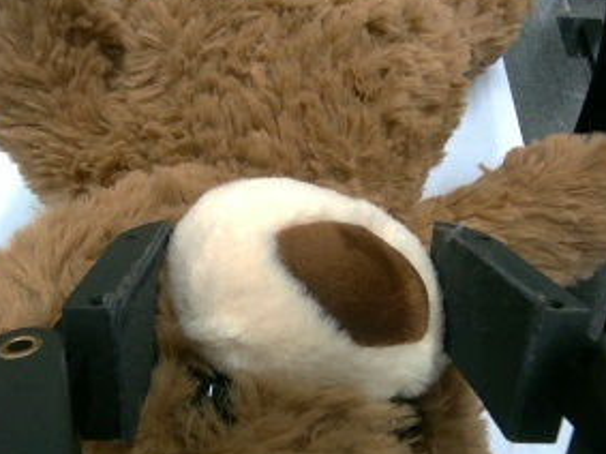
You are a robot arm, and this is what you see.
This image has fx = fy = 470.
<question>Would the cream snout near (253,258) be farther from the viewpoint than pixel (108,176)? Reply YES or NO.</question>
<answer>NO</answer>
<question>Would pixel (309,279) be farther from the viewpoint than pixel (82,347)? Reply YES or NO.</question>
<answer>YES</answer>
<question>Would pixel (352,388) be farther from the viewpoint than pixel (9,91)? Reply YES or NO.</question>
<answer>NO</answer>
<question>Would pixel (527,103) be farther from the viewpoint than pixel (28,146)? Reply YES or NO.</question>
<answer>YES</answer>
<question>How much distance lies between the cream snout near (253,258) and pixel (82,347), point to point (mm)? Leave out the unit.</question>
<answer>36</answer>
<question>What distance is there between pixel (352,388) and pixel (108,176) (mm)? Leave out the unit.</question>
<answer>108</answer>
